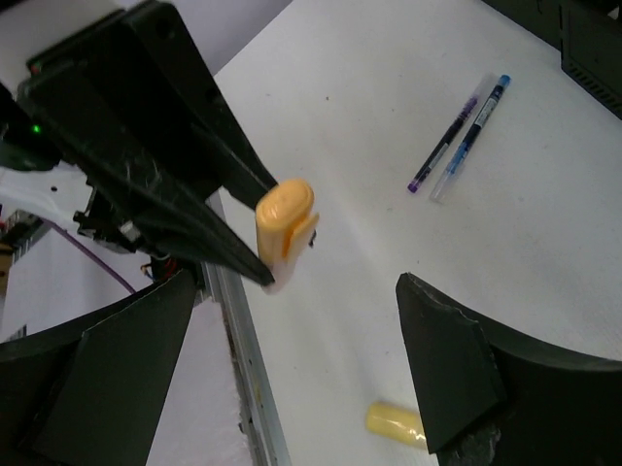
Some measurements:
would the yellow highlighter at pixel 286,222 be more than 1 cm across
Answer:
Yes.
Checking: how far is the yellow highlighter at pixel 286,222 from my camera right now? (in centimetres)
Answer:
Maybe 13.8 cm.
